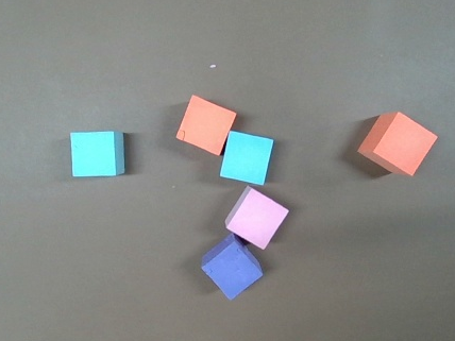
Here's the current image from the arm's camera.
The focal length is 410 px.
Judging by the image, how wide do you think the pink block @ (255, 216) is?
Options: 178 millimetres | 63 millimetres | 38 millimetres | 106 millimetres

63 millimetres

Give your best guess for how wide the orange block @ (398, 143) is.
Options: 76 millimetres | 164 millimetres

76 millimetres

